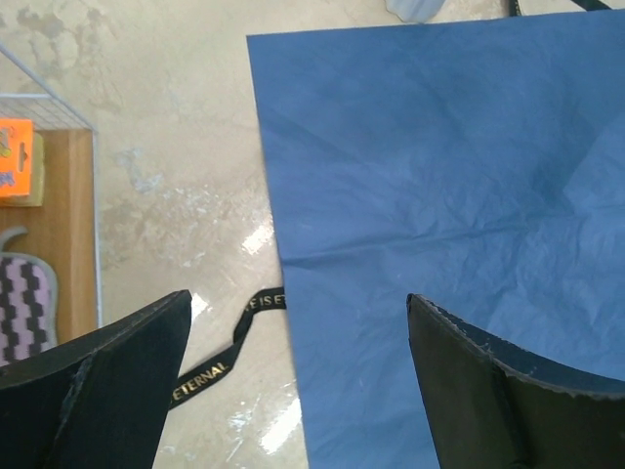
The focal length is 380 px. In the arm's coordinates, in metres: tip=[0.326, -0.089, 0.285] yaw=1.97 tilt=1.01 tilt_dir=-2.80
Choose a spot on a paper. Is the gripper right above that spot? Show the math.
Paper: at (445, 158)
Where the gripper would land: (284, 300)
Gap right in the picture ≈ 0.190 m
Gap up in the picture ≈ 0.170 m
Picture right, in the arm's axes = (cos(yaw), sin(yaw)) = (cos(1.97), sin(1.97)) = (-0.389, 0.921)
Picture up, in the arm's axes = (-sin(yaw), cos(yaw)) = (-0.921, -0.389)
Move = gap right · picture right + gap up · picture up = 0.190 · (-0.389, 0.921) + 0.170 · (-0.921, -0.389) = (-0.230, 0.109) m
Goal = tip + move = (0.326, -0.089) + (-0.230, 0.109) = (0.096, 0.020) m
Distance to move = √((-0.230)² + 0.109²) = 0.255 m
Lined up (within 0.02 m)? 0.255 ≥ 0.02, so no
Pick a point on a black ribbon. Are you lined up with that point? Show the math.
Black ribbon: at (216, 368)
Where the gripper would land: (284, 300)
Gap right in the picture ≈ -0.069 m
Gap up in the picture ≈ -0.070 m
Picture right, in the arm's axes = (cos(yaw), sin(yaw)) = (cos(1.97), sin(1.97)) = (-0.389, 0.921)
Picture up, in the arm's axes = (-sin(yaw), cos(yaw)) = (-0.921, -0.389)
Move = gap right · picture right + gap up · picture up = -0.069 · (-0.389, 0.921) + (-0.070) · (-0.921, -0.389) = (0.091, -0.036) m
Goal = tip + move = (0.326, -0.089) + (0.091, -0.036) = (0.417, -0.125) m
Distance to move = √(0.091² + (-0.036)²) = 0.098 m
Lined up (within 0.02 m)? 0.098 ≥ 0.02, so no
